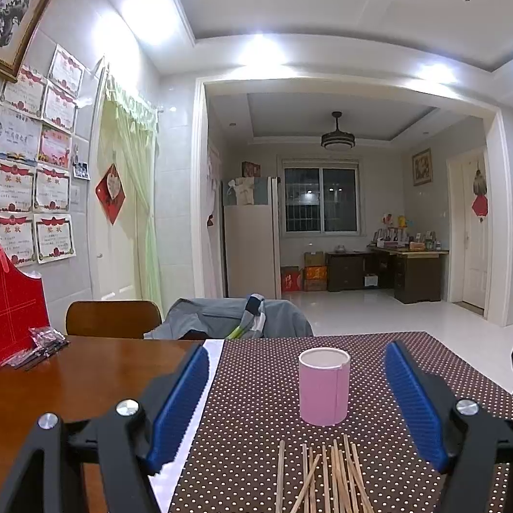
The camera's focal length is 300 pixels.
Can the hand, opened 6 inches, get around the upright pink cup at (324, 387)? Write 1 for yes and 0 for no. 1
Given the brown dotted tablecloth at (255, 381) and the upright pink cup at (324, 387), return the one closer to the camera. The nearer one is the upright pink cup.
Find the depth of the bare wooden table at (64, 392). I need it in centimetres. The depth is 44.5 centimetres.
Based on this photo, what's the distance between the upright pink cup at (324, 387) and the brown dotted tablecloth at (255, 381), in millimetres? Straight line: 212 millimetres.
